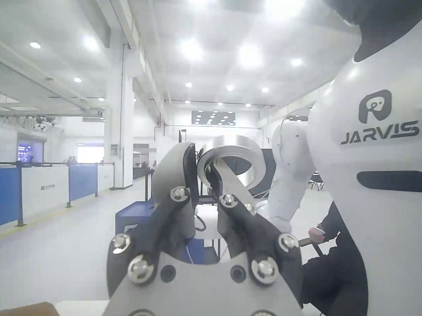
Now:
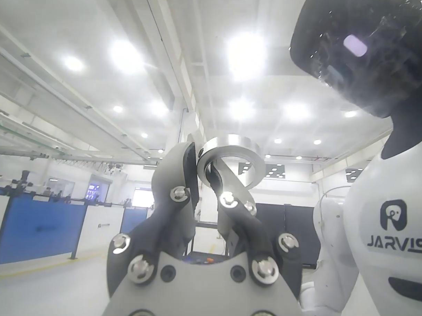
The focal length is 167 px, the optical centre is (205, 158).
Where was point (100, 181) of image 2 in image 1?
[30, 140]
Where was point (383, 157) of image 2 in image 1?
[356, 60]
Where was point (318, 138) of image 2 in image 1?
[266, 85]
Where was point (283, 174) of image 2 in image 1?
[233, 121]
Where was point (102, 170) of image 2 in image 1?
[29, 126]
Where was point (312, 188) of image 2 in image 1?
[257, 133]
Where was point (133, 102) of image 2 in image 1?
[55, 34]
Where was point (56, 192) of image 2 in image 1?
out of view
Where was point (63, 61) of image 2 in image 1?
out of view
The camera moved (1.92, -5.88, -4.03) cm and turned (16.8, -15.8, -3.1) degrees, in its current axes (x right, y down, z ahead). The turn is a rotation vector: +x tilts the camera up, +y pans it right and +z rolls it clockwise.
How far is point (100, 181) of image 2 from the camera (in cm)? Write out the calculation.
In image 1: (30, 140)
Lens distortion: too large to triangulate
Depth ~ 651.3 cm
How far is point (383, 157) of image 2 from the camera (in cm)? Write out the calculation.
In image 1: (356, 60)
Lens distortion: too large to triangulate
Depth ~ 20.9 cm
